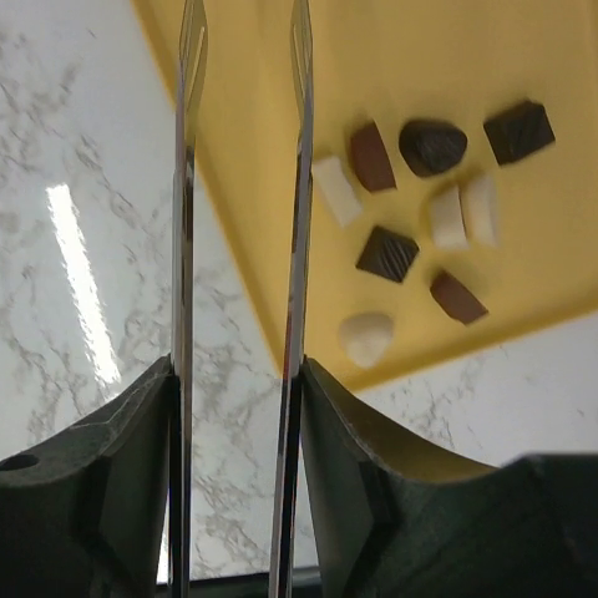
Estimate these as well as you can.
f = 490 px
how far is the yellow tray located at (456, 61) in front of gripper along the direction its pointing
Measure in cm. No need to be exact. Reply in plain English.
Approximately 18 centimeters.
lateral offset of the yellow tray located at (456, 61) from the gripper fingers, in cm? No need to be exact. Reply in plain English.
Approximately 11 centimeters right.
Are my finger tips less than 10 centimeters off from the chocolate located at (520, 131)?
no
